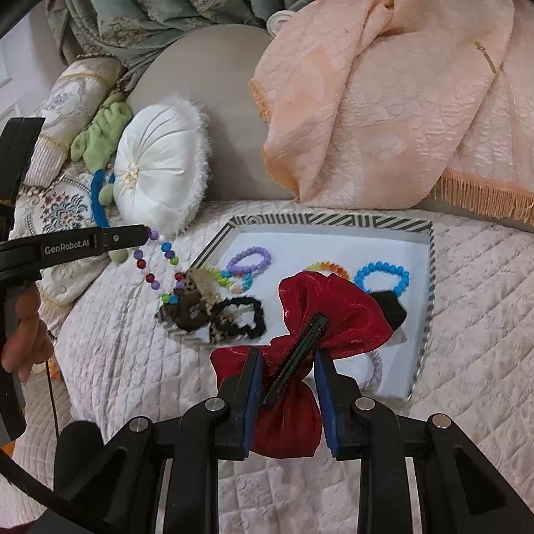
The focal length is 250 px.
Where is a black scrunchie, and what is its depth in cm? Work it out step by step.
Location: (227, 327)
Edges: (210, 314), (264, 319)
Size in the image = sqrt((264 - 210)^2 + (319 - 314)^2) = 54 px
Actual size ≈ 6.3 cm
Depth = focal length * actual size / size in the image = 250 * 6.3 / 54 = 29.2 cm
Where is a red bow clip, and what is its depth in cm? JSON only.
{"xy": [289, 431], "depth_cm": 11.2}
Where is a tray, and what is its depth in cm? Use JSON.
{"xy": [298, 240], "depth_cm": 38.4}
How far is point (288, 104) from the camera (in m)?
0.327
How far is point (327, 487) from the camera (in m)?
0.162
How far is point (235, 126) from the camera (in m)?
0.464
